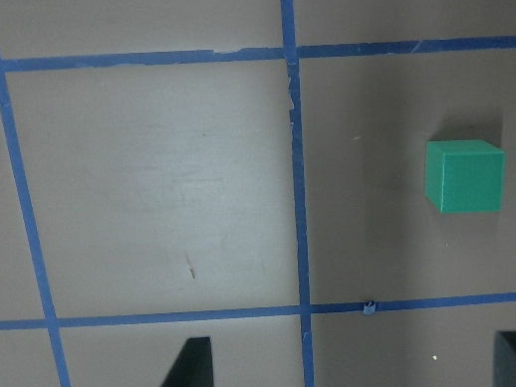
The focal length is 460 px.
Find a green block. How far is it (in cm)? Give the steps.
Position in the image: (464, 169)
Endpoints: (425, 176), (503, 176)
Apparent size = 503 - 425 = 78 px
Real size ≈ 6.3 cm
Distance from the camera = focal length * real size / apparent size = 460 * 6.3 / 78 = 37.2 cm
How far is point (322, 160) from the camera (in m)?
0.406
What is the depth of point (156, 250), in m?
0.425
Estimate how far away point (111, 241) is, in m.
0.421
